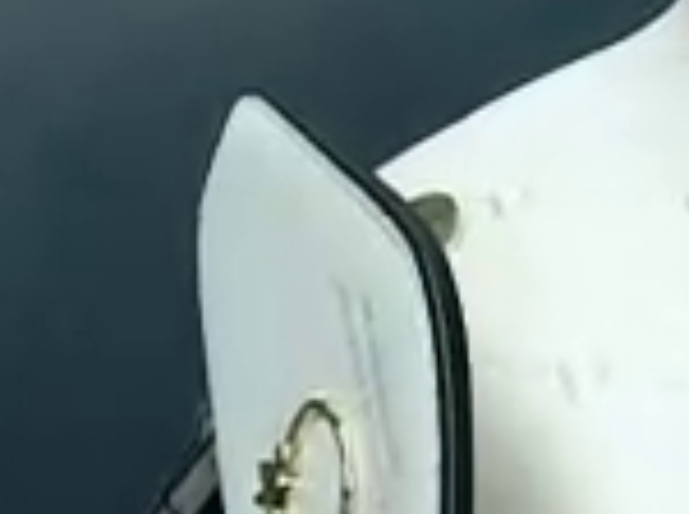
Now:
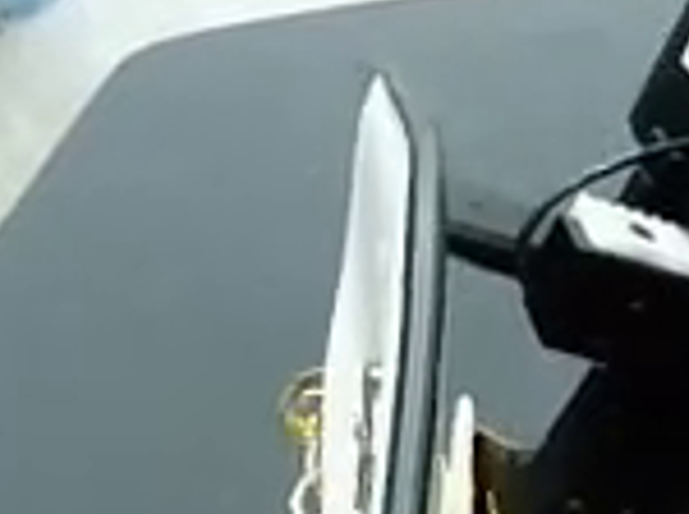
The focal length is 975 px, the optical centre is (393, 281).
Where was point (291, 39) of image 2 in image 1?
out of view
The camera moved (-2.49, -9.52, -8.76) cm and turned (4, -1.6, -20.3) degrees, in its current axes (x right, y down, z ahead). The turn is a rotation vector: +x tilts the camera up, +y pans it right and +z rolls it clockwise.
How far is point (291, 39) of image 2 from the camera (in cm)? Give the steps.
In image 1: out of view, so can't triangulate
Depth ≈ 71.6 cm
